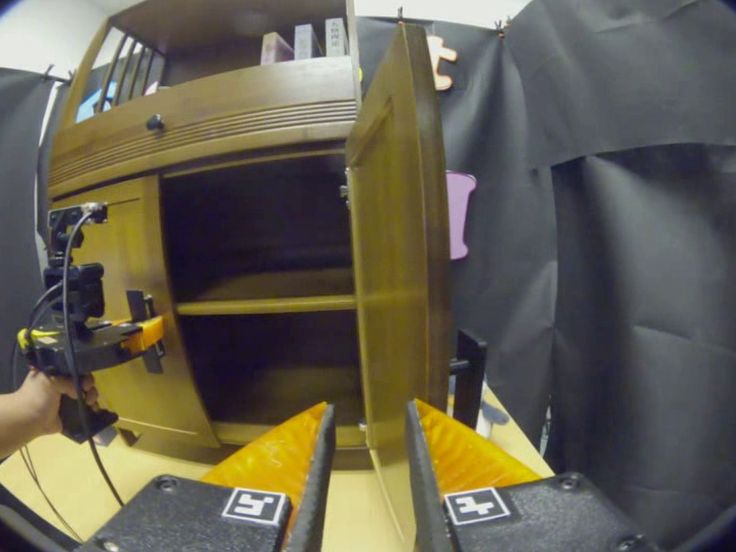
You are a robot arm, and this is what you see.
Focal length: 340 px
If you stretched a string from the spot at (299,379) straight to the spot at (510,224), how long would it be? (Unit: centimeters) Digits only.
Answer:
78.7
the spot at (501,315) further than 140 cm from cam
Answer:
No
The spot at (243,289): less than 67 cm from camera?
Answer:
Yes
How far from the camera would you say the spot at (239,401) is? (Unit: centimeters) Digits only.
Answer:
58.2
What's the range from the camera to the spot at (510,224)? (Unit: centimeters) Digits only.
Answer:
95.4
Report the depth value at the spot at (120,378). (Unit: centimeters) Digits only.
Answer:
43.6
